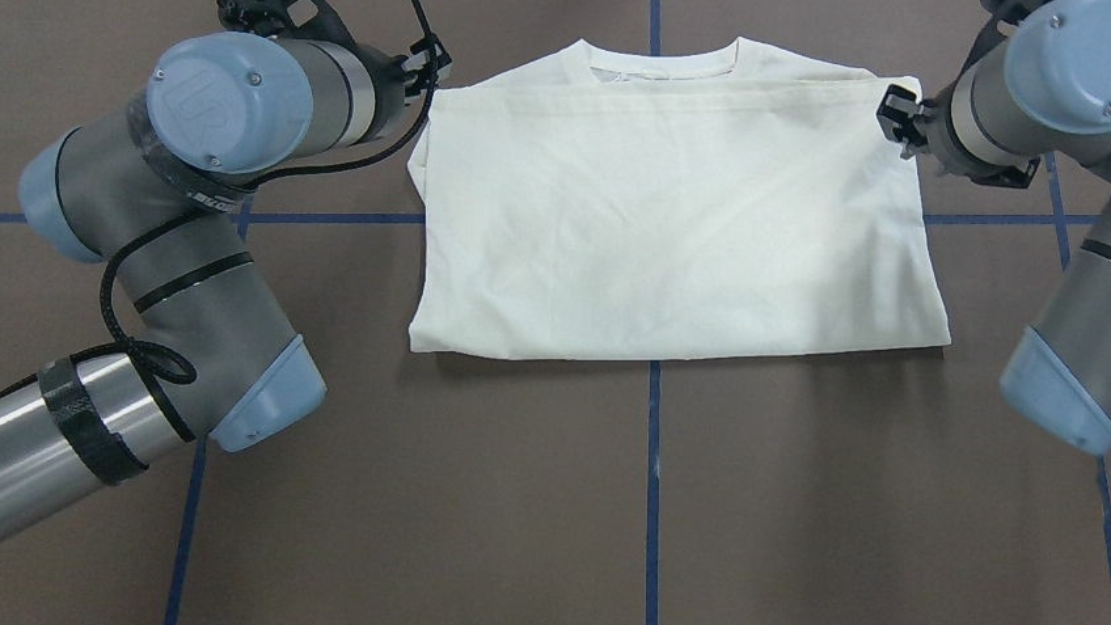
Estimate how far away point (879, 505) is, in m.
0.802
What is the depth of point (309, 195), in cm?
90.3
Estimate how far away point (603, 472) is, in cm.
81.3
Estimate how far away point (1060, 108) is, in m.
0.503
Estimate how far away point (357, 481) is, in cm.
80.6
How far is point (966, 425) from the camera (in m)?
0.829
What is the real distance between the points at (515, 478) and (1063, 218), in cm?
58.4
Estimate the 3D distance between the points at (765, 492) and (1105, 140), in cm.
41.0
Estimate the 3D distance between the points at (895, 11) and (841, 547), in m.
0.575
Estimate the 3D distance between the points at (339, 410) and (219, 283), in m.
0.282
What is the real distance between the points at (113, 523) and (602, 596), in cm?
42.8
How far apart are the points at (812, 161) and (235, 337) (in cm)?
55.9
